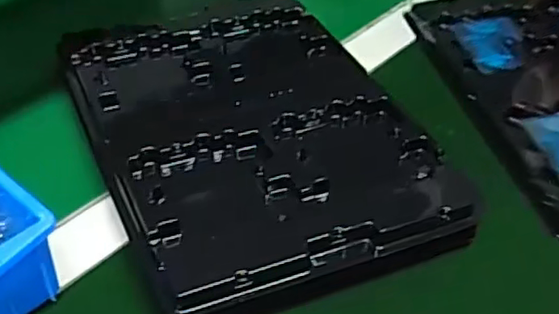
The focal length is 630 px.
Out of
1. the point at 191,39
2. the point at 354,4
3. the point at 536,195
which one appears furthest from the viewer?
the point at 354,4

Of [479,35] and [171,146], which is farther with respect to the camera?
[479,35]

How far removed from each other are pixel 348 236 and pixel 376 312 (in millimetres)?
58

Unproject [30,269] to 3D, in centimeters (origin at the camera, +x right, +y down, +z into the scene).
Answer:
(-13.6, 6.1, 32.7)

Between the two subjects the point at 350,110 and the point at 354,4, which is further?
the point at 354,4

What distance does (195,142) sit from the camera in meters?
0.424

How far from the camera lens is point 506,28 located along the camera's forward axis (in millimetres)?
595

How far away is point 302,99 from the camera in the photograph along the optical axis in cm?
46.7

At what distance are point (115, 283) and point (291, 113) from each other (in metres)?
0.170

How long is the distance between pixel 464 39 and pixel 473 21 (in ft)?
0.101

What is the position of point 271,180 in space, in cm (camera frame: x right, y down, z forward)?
(-0.5, 1.5, 40.3)

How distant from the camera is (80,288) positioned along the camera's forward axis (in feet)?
1.227

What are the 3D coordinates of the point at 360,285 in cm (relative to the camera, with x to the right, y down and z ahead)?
(5.0, 8.0, 39.0)

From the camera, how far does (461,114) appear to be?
51.6 centimetres

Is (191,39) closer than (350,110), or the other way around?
(350,110)

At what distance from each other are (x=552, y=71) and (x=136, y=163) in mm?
467

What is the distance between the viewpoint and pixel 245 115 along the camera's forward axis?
17.50 inches

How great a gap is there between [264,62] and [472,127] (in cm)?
16.9

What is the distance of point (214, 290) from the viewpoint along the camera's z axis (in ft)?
1.097

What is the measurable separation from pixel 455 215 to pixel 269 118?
141mm

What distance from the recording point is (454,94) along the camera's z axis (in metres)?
0.533

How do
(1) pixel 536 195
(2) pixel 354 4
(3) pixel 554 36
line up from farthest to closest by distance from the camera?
(2) pixel 354 4, (3) pixel 554 36, (1) pixel 536 195

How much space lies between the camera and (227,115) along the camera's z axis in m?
0.441
